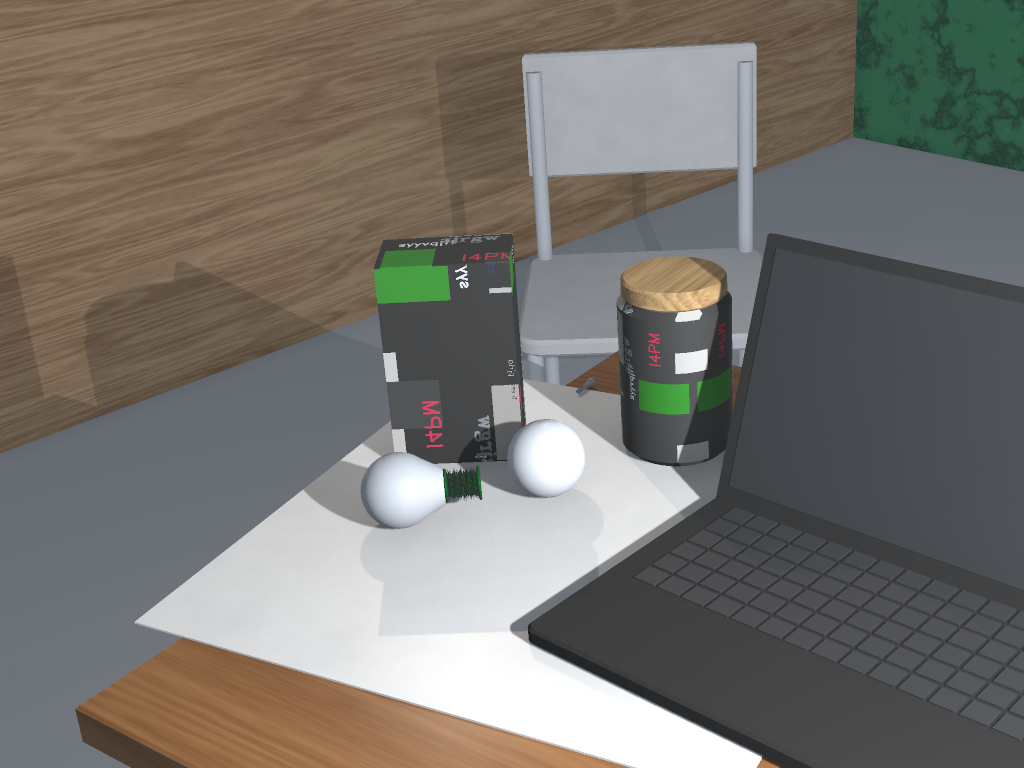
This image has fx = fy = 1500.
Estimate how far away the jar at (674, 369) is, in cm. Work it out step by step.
Real span ≈ 15.5 cm
Opposite edges: (673, 257), (676, 465)
Span in the image = √((676 − 673)² + (465 − 257)²) = 208 px
Depth = focal length × real span / span in the image = 1500 × 15.5 / 208 = 111.8 cm
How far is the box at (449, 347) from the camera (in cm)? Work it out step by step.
Real span ≈ 17.2 cm
Opposite edges: (442, 237), (458, 462)
Span in the image = √((458 − 442)² + (462 − 237)²) = 226 px
Depth = focal length × real span / span in the image = 1500 × 17.2 / 226 = 114.2 cm
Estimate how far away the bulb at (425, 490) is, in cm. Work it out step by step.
Real span ≈ 8.5 cm
Opposite edges: (360, 490), (481, 490)
Span in the image = 481 − 360 = 121 px
Depth = focal length × real span / span in the image = 1500 × 8.5 / 121 = 105.4 cm
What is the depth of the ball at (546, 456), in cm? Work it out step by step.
Real span ≈ 5.6 cm
Opposite edges: (518, 485), (573, 430)
Span in the image = √((573 − 518)² + (485 − 430)²) = 78 px
Depth = focal length × real span / span in the image = 1500 × 5.6 / 78 = 107.7 cm
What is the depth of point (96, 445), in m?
3.307
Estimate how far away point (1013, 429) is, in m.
0.908
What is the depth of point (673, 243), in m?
4.219
